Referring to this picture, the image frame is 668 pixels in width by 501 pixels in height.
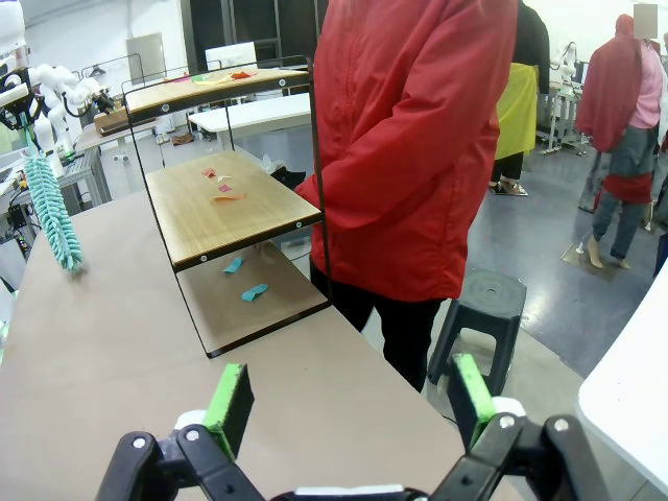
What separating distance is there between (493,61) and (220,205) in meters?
0.431

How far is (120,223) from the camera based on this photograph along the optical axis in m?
0.889

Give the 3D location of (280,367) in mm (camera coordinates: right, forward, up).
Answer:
(-74, 484, -144)

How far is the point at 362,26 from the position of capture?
19.67 inches

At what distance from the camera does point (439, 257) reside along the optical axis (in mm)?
610

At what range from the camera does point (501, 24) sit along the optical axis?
38.6 cm

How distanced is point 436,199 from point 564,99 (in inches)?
163.59

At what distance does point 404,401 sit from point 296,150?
3.526 meters

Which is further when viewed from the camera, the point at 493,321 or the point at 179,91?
the point at 493,321

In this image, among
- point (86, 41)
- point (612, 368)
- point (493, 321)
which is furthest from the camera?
point (86, 41)

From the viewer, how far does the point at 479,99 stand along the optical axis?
42.6 centimetres

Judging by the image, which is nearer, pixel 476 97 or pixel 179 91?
pixel 179 91

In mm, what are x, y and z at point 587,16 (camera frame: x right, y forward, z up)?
(3027, 3077, 2931)

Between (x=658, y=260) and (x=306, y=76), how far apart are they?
1.885 meters

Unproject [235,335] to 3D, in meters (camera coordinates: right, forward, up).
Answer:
(-0.149, 0.538, -0.113)

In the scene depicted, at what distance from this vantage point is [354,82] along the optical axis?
1.758 ft

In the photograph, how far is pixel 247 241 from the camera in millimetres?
457

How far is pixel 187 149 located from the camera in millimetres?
4450

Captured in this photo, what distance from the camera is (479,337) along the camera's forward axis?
4.937 ft

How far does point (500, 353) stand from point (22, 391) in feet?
4.371

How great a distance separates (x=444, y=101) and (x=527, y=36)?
2450 millimetres

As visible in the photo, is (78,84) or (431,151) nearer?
(431,151)

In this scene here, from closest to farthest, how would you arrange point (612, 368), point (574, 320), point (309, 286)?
point (612, 368) → point (309, 286) → point (574, 320)
